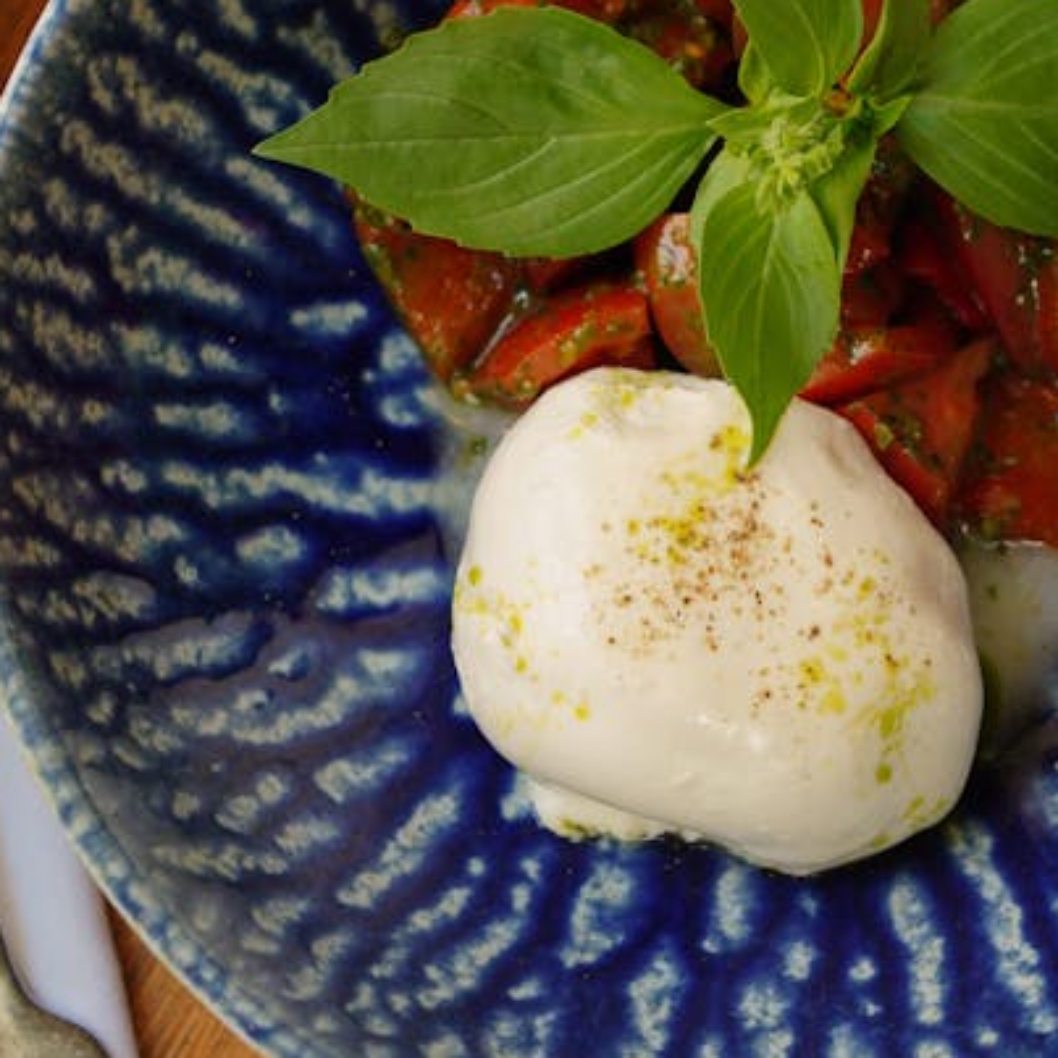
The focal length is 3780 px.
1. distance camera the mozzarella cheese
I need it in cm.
51.7 cm
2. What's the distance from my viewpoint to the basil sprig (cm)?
49.9 cm
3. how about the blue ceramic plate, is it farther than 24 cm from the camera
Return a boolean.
True
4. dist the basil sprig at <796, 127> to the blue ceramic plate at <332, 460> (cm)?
9.1 cm
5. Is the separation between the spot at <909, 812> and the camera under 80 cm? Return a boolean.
True
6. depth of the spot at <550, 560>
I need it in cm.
51.7 cm
